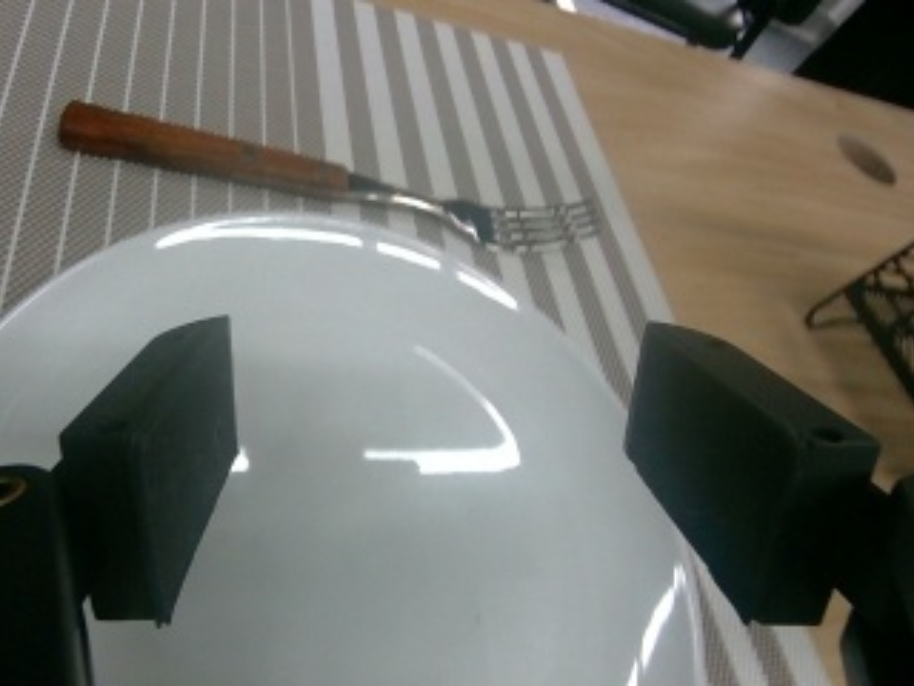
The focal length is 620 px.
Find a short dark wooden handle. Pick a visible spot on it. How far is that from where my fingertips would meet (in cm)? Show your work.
Where the fingertips would meet: at (429, 384), depth ≈ 11.4 cm
Short dark wooden handle: at (112, 135), depth ≈ 20.5 cm
Ahead = object depth - fingertip depth = 20.5 - 11.4 = 9.1 cm
Right of the fingertips ≈ -9.8 cm
Down from the fingertips ≈ -7.7 cm
Total distance = sqrt(ahead^2 + right^2 + down^2) = sqrt(9.1^2 + (-9.8)^2 + (-7.7)^2) = 15.4 cm
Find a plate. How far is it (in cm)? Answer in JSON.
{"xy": [441, 544], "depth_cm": 17.5}
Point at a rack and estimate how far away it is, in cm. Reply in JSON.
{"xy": [912, 298], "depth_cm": 33.3}
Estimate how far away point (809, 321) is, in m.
0.298
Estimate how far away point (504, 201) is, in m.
0.269
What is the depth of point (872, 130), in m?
0.457
